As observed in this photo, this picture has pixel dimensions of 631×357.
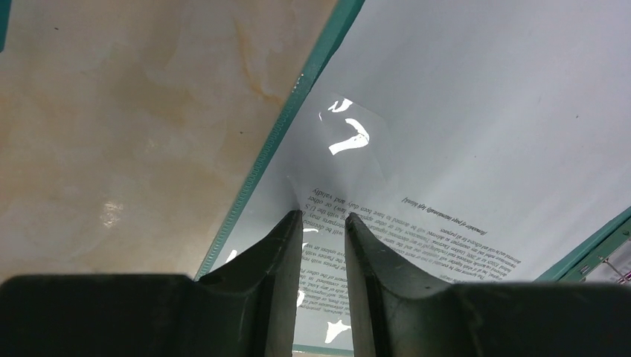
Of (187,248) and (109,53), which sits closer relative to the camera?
(109,53)

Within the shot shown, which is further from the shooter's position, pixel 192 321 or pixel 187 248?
pixel 187 248

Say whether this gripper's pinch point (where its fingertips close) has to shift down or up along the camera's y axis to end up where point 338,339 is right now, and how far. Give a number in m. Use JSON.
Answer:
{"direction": "down", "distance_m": 0.090}

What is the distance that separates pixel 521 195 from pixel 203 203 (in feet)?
0.580

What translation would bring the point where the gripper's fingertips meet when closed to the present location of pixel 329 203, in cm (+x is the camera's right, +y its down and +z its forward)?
(0.4, -0.7, 0.6)

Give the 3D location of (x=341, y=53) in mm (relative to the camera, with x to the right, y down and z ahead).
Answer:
(8, -46, 119)

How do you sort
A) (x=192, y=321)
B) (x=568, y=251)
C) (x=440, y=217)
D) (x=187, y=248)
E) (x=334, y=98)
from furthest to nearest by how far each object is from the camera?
1. (x=568, y=251)
2. (x=440, y=217)
3. (x=187, y=248)
4. (x=334, y=98)
5. (x=192, y=321)

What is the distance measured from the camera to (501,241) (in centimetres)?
20.7

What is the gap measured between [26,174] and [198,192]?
0.058 metres

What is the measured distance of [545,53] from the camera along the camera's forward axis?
141 mm

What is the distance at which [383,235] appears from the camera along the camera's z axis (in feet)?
0.581

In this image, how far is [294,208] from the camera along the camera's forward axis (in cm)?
15.1

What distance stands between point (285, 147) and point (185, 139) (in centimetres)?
3.8

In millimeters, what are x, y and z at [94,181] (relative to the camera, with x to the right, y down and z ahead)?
(-85, 1, 120)

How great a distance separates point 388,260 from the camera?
0.289 feet

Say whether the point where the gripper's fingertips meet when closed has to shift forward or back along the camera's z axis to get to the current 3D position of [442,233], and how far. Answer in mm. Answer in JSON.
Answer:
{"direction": "forward", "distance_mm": 39}

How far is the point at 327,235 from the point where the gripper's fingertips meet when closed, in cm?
1.9

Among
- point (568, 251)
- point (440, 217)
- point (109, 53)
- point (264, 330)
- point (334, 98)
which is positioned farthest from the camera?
point (568, 251)

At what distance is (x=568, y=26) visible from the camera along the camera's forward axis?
13.6 centimetres

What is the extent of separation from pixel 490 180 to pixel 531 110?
0.133ft

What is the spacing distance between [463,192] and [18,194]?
19.6cm

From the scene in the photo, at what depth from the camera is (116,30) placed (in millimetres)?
97

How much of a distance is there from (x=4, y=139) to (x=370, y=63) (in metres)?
0.128

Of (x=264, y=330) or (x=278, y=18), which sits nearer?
(x=264, y=330)

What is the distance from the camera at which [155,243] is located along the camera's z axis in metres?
0.142

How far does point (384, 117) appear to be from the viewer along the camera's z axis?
0.137 metres

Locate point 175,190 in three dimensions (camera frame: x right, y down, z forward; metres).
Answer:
(-0.059, 0.005, 0.131)
